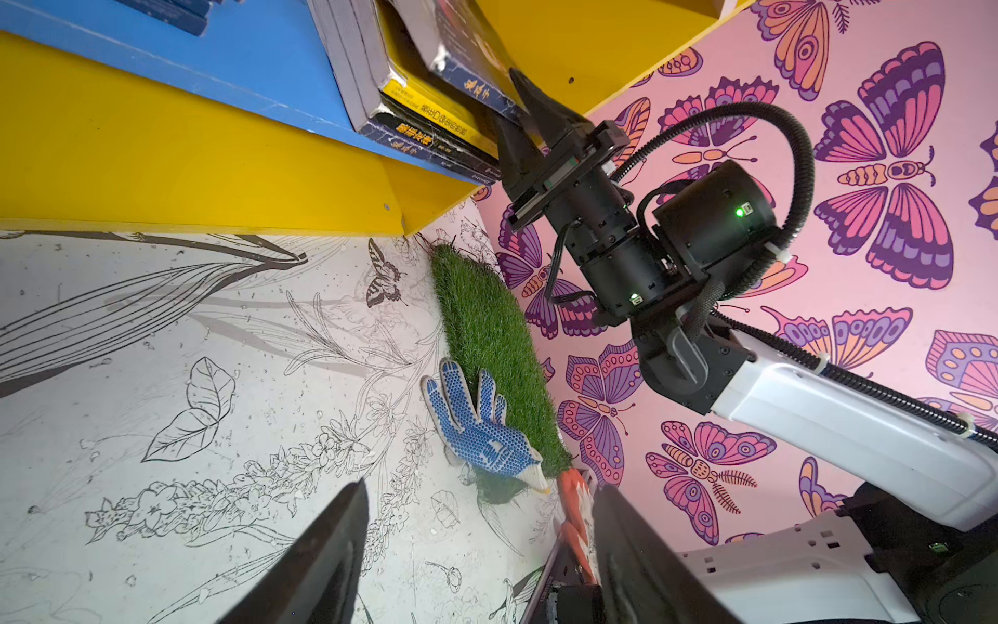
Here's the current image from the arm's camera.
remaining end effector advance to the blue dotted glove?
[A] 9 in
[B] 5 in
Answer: A
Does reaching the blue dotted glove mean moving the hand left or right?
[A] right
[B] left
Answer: A
